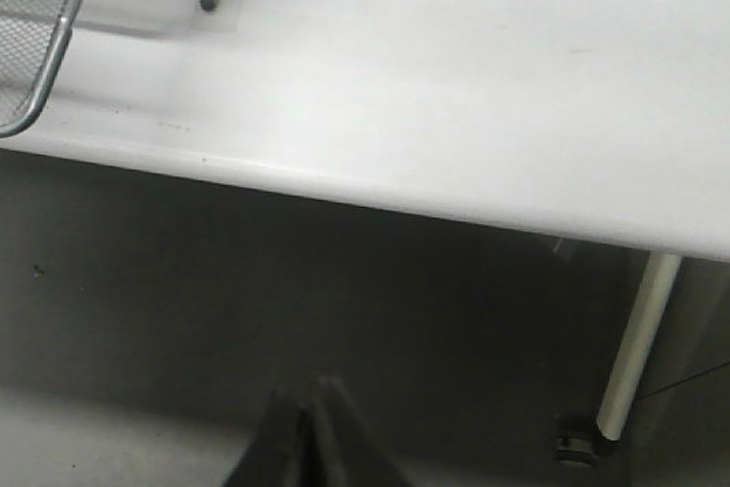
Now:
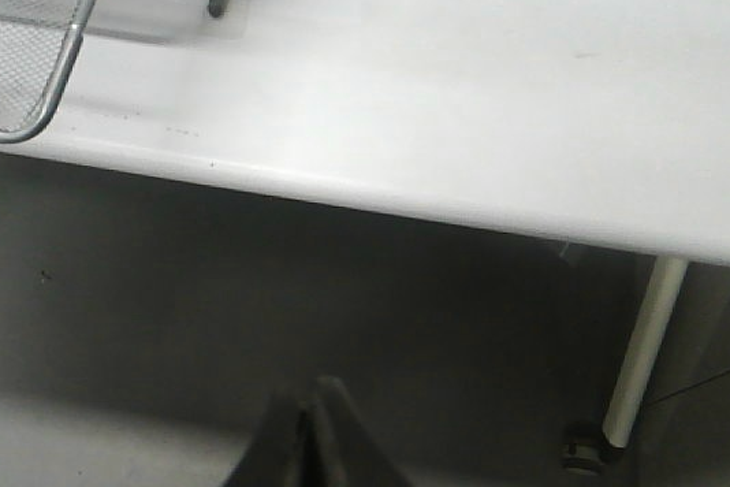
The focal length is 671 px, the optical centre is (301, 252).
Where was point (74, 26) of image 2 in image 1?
[63, 20]
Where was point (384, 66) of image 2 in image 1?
[378, 60]
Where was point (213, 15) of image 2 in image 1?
[206, 9]
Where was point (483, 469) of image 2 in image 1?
[477, 462]
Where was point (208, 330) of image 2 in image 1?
[202, 324]
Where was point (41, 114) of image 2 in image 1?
[30, 108]
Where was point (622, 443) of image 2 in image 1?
[615, 436]
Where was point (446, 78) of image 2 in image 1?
[440, 73]
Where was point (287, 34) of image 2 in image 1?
[281, 28]
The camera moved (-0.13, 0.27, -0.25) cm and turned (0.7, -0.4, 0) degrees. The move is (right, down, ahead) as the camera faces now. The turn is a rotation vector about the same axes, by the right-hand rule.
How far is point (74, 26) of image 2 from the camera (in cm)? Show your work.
In image 1: (63, 20)
Lens distortion: small
Corrected for the turn = (63, 20) rotated by (-0.7, 0.4, 0) degrees = (69, 30)
Shift in x = 69 - 74 = -5 px, too small to triangulate
Estimated depth: about 29.3 cm
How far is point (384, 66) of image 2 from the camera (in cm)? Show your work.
In image 1: (378, 60)
Lens distortion: small
Corrected for the turn = (378, 60) rotated by (-0.7, 0.4, 0) degrees = (382, 69)
Shift in y = 69 - 66 = 3 px, too small to triangulate
Estimated depth: about 43.9 cm
